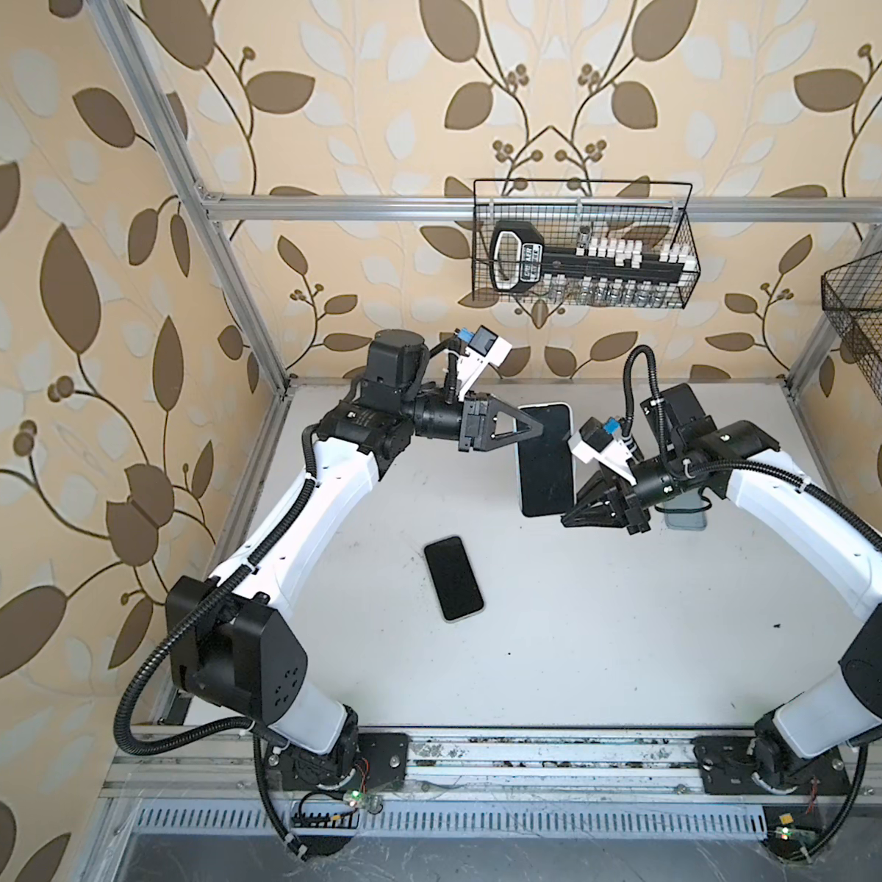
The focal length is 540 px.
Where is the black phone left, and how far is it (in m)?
(455, 582), 0.920 m
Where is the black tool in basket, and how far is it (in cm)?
(520, 258), 84.7 cm
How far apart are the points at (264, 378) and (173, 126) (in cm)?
52.1
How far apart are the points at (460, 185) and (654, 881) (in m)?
1.05
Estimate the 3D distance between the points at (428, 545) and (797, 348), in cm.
89.5
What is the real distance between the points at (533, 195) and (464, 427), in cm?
51.2
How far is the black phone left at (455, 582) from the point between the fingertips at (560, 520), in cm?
29.1
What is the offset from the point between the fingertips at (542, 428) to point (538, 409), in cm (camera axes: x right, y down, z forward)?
-0.5, -2.4, 0.1
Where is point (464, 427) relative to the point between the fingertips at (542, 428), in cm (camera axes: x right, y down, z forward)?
-9.3, -0.1, -4.8
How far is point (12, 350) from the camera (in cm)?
59.5
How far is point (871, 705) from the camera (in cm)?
48.0
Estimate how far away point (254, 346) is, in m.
1.16
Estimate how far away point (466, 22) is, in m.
0.74
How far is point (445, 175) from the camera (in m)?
0.91
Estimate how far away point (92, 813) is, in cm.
72.6
